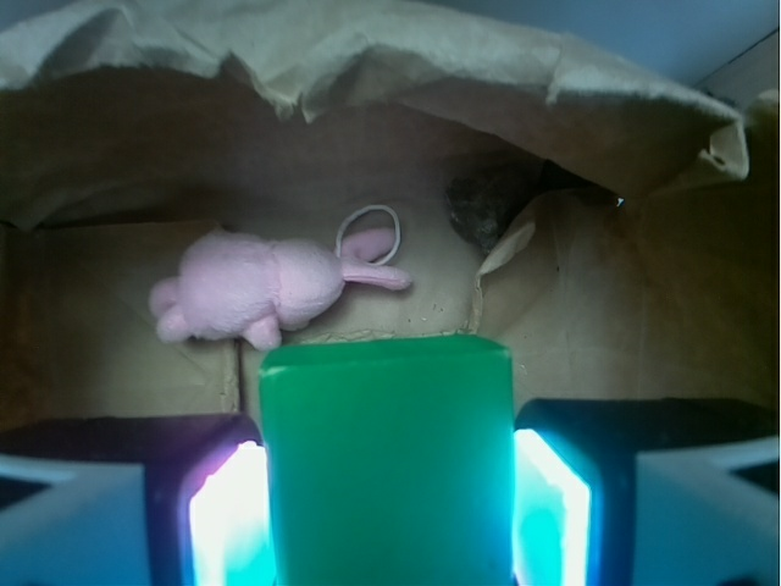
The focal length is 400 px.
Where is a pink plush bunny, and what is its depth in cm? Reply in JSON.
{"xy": [250, 286], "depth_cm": 16.6}
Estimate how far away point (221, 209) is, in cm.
19.9
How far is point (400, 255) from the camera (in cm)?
21.1
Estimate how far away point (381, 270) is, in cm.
18.5
